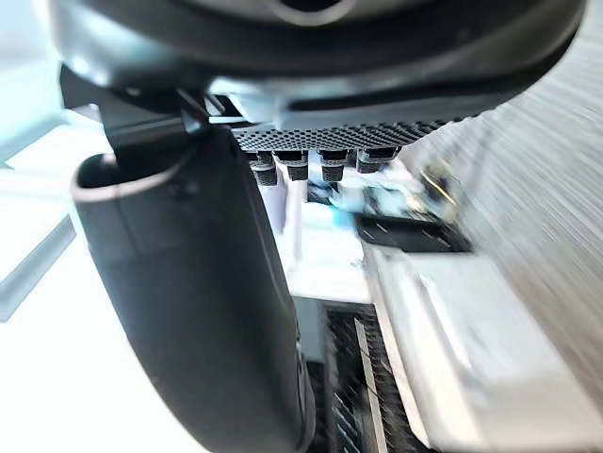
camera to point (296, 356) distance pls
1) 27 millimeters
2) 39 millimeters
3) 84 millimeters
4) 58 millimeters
3)
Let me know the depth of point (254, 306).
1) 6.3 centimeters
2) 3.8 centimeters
1)
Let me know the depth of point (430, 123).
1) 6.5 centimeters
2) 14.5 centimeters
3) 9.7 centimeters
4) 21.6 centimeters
1)
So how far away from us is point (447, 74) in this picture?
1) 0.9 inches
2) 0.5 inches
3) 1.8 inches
3)
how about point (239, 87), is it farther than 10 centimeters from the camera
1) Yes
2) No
2)
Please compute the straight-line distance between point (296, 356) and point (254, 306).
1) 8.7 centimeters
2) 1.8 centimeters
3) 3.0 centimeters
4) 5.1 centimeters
3)
